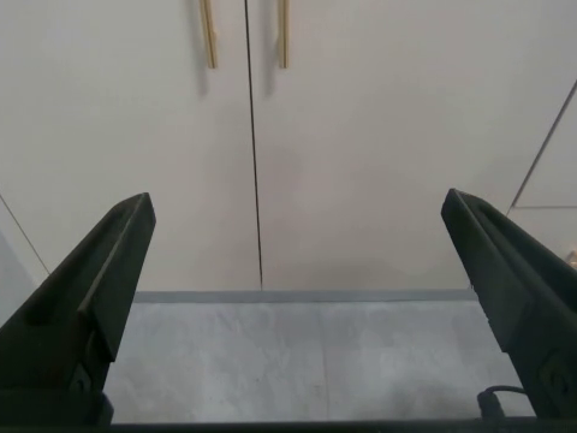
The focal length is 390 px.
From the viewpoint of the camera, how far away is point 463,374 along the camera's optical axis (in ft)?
2.462

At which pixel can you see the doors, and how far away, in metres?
(370, 143), 0.546 metres

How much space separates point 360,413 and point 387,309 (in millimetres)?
231

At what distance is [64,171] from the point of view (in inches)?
21.76

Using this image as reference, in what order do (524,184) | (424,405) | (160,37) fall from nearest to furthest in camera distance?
(160,37) → (524,184) → (424,405)

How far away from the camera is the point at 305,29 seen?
1.443ft

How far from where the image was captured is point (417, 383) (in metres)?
0.735

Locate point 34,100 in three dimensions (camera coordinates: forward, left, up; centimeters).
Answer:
(47.7, 32.0, 14.6)

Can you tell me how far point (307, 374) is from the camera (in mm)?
740

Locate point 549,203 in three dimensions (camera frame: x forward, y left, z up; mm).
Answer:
(632, -411, 20)

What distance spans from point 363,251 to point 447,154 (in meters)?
0.220

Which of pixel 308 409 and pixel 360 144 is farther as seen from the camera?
pixel 308 409

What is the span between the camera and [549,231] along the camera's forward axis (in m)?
0.675

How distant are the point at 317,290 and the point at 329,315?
98 mm

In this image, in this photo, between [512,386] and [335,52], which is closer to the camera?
[335,52]

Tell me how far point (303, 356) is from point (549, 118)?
0.563 metres

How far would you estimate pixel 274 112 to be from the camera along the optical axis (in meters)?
0.507

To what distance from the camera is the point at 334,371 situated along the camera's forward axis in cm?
74.7
